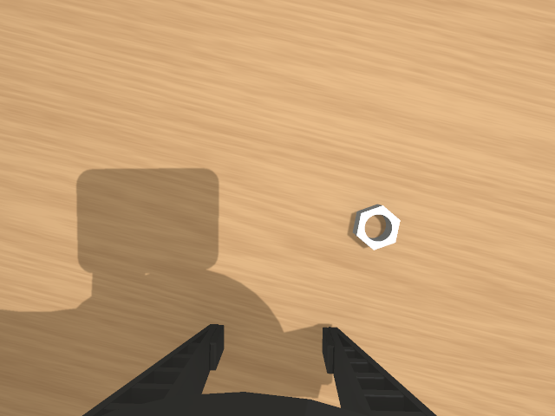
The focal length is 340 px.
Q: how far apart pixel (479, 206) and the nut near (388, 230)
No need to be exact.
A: around 3 centimetres
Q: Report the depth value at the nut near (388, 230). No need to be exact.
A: around 11 centimetres
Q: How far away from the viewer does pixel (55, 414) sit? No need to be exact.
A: around 13 centimetres
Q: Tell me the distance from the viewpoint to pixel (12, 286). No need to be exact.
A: around 12 centimetres
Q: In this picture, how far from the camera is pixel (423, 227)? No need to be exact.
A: around 12 centimetres
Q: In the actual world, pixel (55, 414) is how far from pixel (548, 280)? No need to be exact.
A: around 18 centimetres
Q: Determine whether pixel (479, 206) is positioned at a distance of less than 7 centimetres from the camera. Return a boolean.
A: false
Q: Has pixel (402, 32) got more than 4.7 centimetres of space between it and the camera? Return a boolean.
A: true
